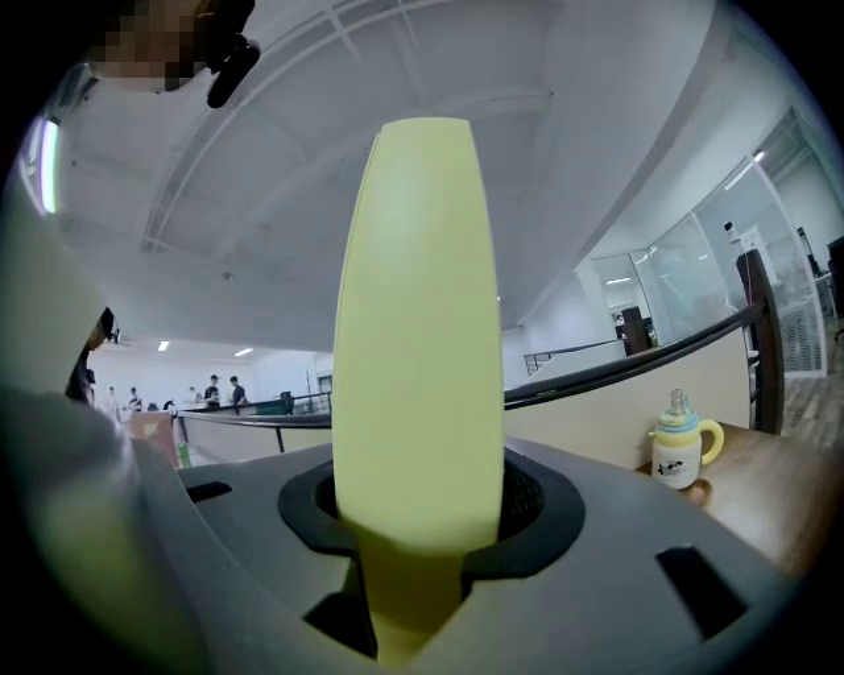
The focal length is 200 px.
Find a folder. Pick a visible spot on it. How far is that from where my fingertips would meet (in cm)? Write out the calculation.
Where the fingertips would meet: at (419, 429), depth ≈ 10.7 cm
Folder: at (420, 355), depth ≈ 6.3 cm
Ahead = object depth - fingertip depth = 6.3 - 10.7 = -4.4 cm
Right of the fingertips ≈ 0.3 cm
Down from the fingertips ≈ -4.7 cm
Distance = √(ahead² + right² + down²) = √((-4.4)² + 0.3² + (-4.7)²) = 6.4 cm
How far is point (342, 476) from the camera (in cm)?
5.5
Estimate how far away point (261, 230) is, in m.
2.150
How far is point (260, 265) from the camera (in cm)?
268.6
